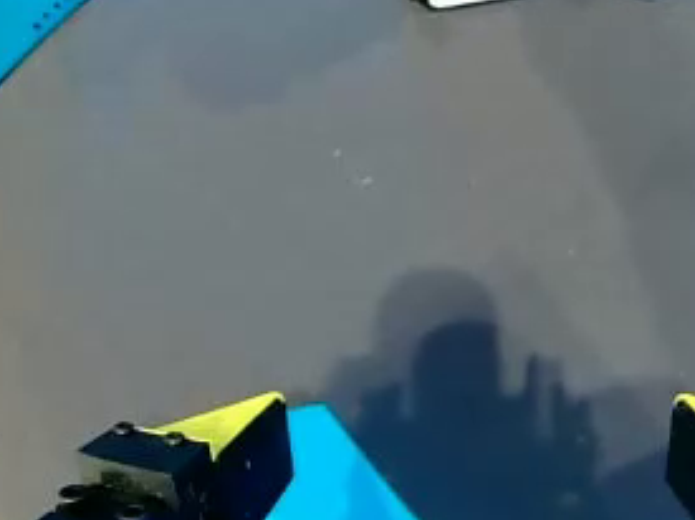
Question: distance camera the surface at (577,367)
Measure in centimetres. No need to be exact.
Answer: Somewhere near 28 cm.

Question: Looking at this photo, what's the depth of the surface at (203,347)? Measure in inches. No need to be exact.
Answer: Close to 13 in.

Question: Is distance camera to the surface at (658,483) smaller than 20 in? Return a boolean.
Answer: true

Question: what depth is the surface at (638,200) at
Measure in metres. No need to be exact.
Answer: Around 0.29 m.

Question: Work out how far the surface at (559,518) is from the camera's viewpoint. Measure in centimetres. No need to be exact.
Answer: Approximately 27 cm.

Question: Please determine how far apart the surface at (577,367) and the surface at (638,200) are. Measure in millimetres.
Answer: Somewhere around 109 mm.

